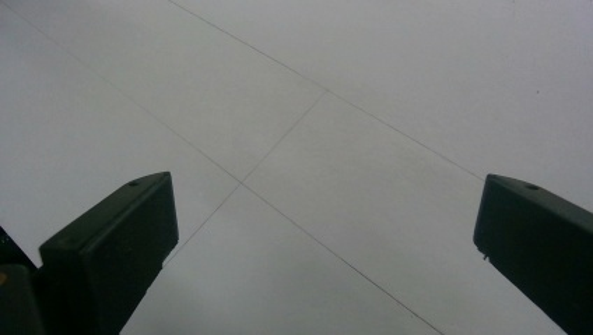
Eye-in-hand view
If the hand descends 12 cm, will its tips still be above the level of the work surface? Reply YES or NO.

NO.

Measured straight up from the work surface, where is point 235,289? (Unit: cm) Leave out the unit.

0.0

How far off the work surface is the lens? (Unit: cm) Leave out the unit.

17.9

